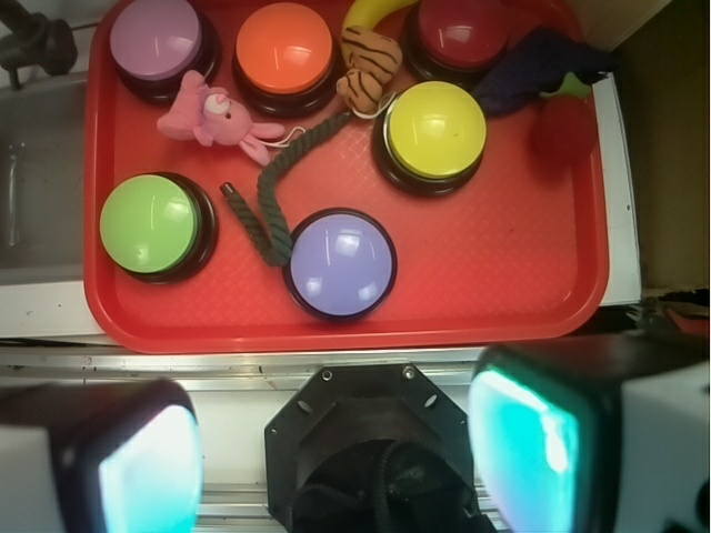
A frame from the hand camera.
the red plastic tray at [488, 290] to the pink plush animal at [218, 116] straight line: 24.4 centimeters.
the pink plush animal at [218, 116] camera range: 26.2 centimeters.
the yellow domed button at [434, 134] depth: 26.1 centimeters.
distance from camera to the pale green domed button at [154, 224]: 26.0 centimeters.
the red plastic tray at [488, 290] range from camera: 28.8 centimeters.
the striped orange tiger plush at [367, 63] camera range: 26.2 centimeters.
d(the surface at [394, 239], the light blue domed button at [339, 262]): 5.7 centimeters.
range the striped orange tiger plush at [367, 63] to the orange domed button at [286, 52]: 6.0 centimeters.
